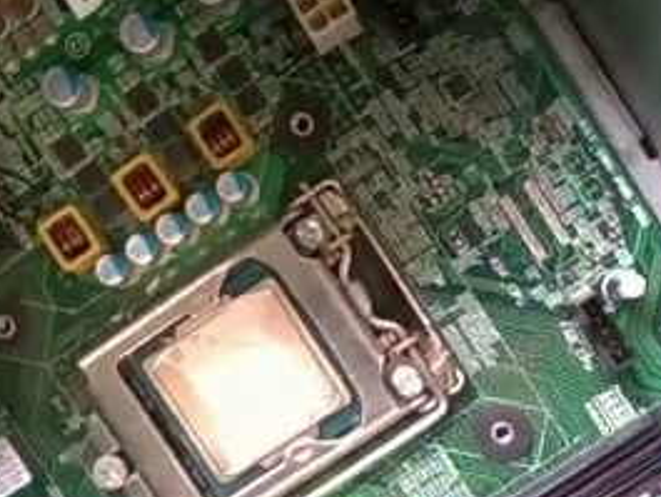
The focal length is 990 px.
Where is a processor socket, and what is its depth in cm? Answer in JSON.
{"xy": [283, 373], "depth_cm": 19.9}
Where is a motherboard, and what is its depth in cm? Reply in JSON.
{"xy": [188, 330], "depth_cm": 20.0}
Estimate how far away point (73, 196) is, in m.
0.20
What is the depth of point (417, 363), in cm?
20.1
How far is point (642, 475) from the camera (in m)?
0.20
